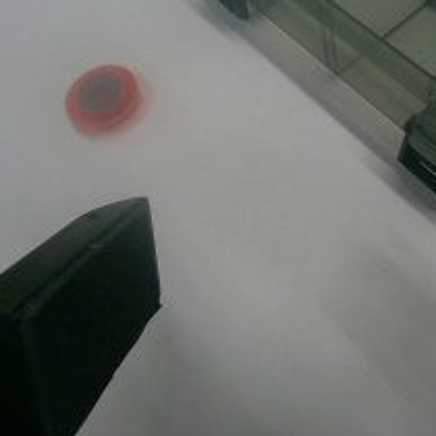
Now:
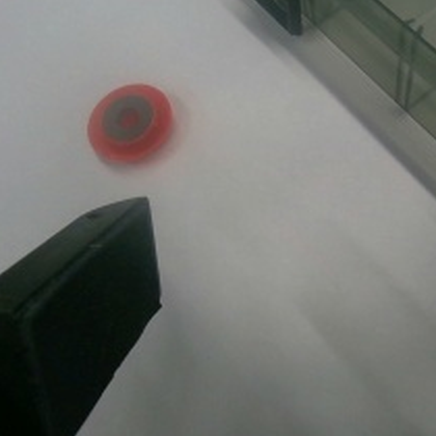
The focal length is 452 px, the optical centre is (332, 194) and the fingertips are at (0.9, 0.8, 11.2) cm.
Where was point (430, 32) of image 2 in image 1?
out of view
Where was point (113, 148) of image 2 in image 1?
[87, 118]
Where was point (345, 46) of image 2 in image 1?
[284, 25]
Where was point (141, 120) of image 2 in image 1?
[111, 94]
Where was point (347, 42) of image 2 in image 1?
[284, 20]
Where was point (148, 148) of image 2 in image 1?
[118, 117]
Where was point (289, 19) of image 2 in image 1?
[236, 6]
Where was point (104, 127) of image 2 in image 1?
[80, 101]
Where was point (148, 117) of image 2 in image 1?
[117, 91]
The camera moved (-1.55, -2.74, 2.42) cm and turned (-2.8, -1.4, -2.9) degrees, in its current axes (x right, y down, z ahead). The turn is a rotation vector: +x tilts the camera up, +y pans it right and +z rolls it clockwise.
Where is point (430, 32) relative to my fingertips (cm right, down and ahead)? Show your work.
Same point in image 1: out of view, so can't triangulate
Estimated depth: about 12.0 cm
Right of the camera = (x - centre x) * depth / focal length = (430 - 332) * 12.0 / 452 = 2.6 cm
Down from the camera = (y - centre y) * depth / focal length = (32 - 194) * 12.0 / 452 = -4.3 cm
From the fingertips = (right, down, depth) - fingertips = (2.6, -4.3, 12.0) - (0.9, 0.8, 11.2) = (1.7, -5.1, 0.8) cm
Between the fingers? no
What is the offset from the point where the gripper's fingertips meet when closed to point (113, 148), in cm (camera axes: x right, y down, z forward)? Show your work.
Same point in image 1: (87, 118)
Lens distortion: small
Corrected for the turn = (87, 118) rotated by (2.8, 1.4, 2.9) degrees = (103, 84)
Disparity in y = 84 - 148 = -64 px
Pixels from centre = 84 - 194 = -110 px
Depth = (focal length * move down - pixels from centre * move ahead) / disparity = (452 * (-2.74) - (-110) * 2.42) / (-64) = (-1238.48 - (-266.2)) / (-64) = -972.28 / (-64) = 15.2 cm
Right of the camera = (x - centre x) * depth / focal length = (113 - 332) * 15.2 / 452 = -7.4 cm
Down from the camera = (y - centre y) * depth / focal length = (148 - 194) * 15.2 / 452 = -1.5 cm
From the fingertips = (right, down, depth) - fingertips = (-7.4, -1.5, 15.2) - (0.9, 0.8, 11.2) = (-8.3, -2.3, 4.0) cm
Between the fingers? no
